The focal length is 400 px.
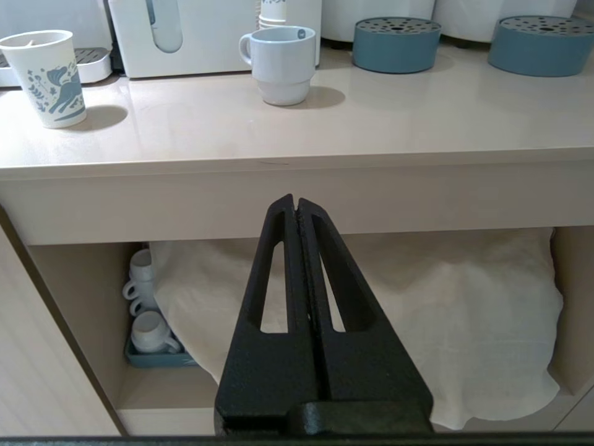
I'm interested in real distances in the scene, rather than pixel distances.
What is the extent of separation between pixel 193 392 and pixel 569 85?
749 mm

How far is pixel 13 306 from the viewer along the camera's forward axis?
1.553ft

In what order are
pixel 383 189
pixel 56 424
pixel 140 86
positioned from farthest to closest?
pixel 56 424 → pixel 140 86 → pixel 383 189

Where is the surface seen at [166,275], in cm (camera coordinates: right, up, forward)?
(-23.3, -9.4, 69.5)

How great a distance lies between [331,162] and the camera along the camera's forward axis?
0.394 meters

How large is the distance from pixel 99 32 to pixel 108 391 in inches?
23.23

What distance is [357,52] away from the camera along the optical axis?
59.5 cm

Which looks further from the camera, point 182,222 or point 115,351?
point 115,351

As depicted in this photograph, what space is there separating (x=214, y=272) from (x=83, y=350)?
9.42 inches

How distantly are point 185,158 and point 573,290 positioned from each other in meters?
0.706

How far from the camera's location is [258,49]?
44.3 cm

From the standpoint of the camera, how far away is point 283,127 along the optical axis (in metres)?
0.438

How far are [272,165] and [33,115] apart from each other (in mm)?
318

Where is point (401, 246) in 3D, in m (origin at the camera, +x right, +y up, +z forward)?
(0.179, -0.041, 0.707)

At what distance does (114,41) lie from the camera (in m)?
0.576

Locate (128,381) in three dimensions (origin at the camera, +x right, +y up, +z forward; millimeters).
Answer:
(-320, -301, 725)

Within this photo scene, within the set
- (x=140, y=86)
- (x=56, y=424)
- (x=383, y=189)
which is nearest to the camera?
(x=383, y=189)

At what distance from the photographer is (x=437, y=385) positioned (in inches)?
27.86

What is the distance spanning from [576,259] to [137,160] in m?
0.732

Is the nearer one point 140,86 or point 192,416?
point 140,86

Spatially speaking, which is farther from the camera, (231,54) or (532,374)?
(532,374)

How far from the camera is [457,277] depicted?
0.677 meters

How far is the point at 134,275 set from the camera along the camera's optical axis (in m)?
0.726
